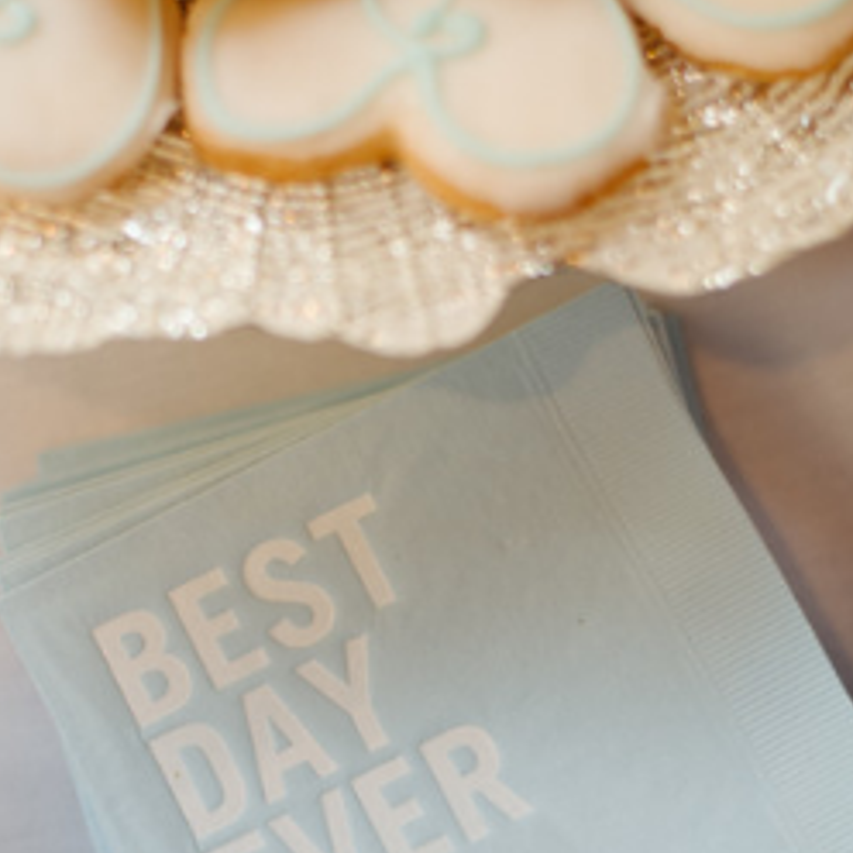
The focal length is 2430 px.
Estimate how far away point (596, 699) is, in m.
0.438
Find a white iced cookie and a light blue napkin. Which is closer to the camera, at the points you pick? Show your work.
White iced cookie: at (431, 77), depth ≈ 36.1 cm
Light blue napkin: at (448, 765), depth ≈ 43.7 cm
Comparison: 36.1 < 43.7
Closer to the camera: white iced cookie
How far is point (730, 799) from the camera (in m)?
0.433
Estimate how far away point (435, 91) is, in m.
0.361
